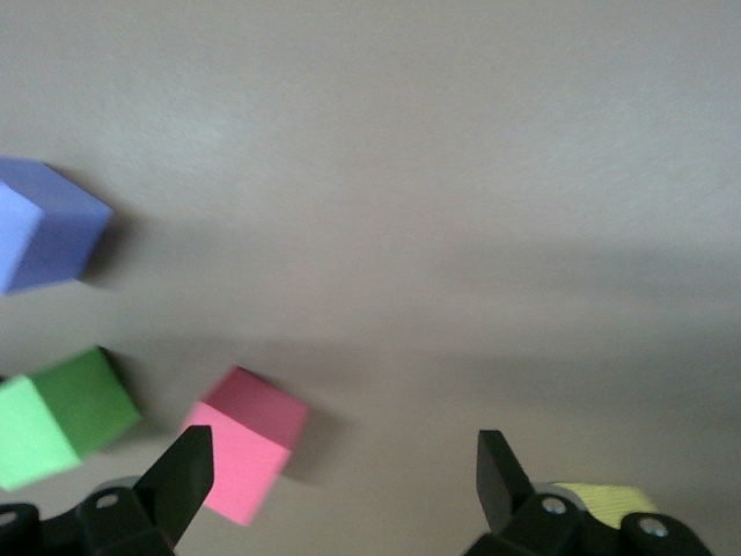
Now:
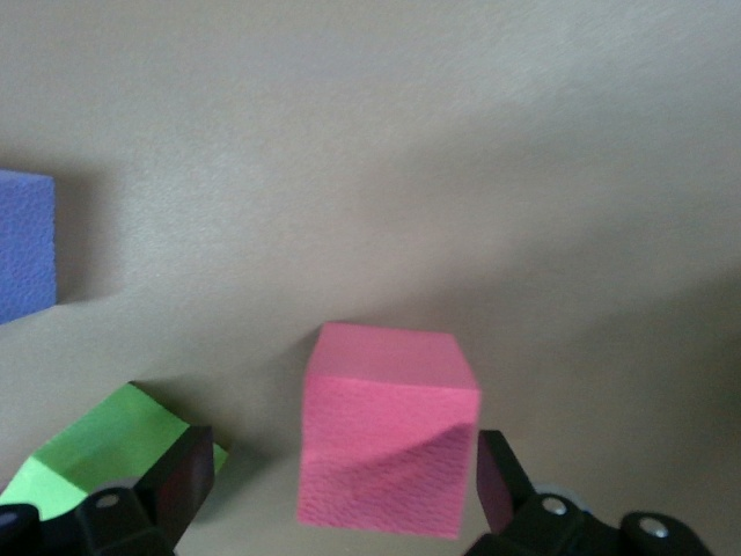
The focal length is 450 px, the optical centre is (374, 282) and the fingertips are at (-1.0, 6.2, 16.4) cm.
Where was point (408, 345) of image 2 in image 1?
[272, 403]
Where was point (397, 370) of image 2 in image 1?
[253, 418]
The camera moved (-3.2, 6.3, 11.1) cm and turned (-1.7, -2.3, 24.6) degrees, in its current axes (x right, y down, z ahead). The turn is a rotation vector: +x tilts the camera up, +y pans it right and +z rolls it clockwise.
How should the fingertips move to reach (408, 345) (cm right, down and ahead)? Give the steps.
In image 1: (272, 403)
Lens distortion: small
Without the rotation = (272, 403) rotated by (1.7, 2.3, -24.6) degrees = (347, 416)
Disparity in y = 416 - 345 = 71 px
Pixels from centre = 416 - 282 = 134 px
Depth = (focal length * move down - pixels from centre * move ahead) / disparity = (450 * 6.3 - 134 * 11.1) / 71 = (2835 - 1487.4) / 71 = 1347.6 / 71 = 19.0 cm
Right of the camera = (x - centre x) * depth / focal length = (408 - 374) * 19.0 / 450 = 1.4 cm
Down from the camera = (y - centre y) * depth / focal length = (345 - 282) * 19.0 / 450 = 2.7 cm
Offset = (right, down, depth) - fingertips = (1.4, 2.7, 19.0) - (-1.0, 6.2, 16.4) = (2.4, -3.5, 2.6) cm
Between the fingers? no
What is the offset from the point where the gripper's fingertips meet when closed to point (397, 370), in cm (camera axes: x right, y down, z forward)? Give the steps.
In image 1: (253, 418)
Lens distortion: small
Without the rotation = (253, 418) rotated by (1.7, 2.3, -24.6) degrees = (336, 436)
Disparity in y = 436 - 370 = 66 px
Pixels from centre = 436 - 282 = 154 px
Depth = (focal length * move down - pixels from centre * move ahead) / disparity = (450 * 6.3 - 154 * 11.1) / 66 = (2835 - 1709.4) / 66 = 1125.6 / 66 = 17.1 cm
Right of the camera = (x - centre x) * depth / focal length = (397 - 374) * 17.1 / 450 = 0.9 cm
Down from the camera = (y - centre y) * depth / focal length = (370 - 282) * 17.1 / 450 = 3.3 cm
Offset = (right, down, depth) - fingertips = (0.9, 3.3, 17.1) - (-1.0, 6.2, 16.4) = (1.9, -2.9, 0.7) cm
Between the fingers? no
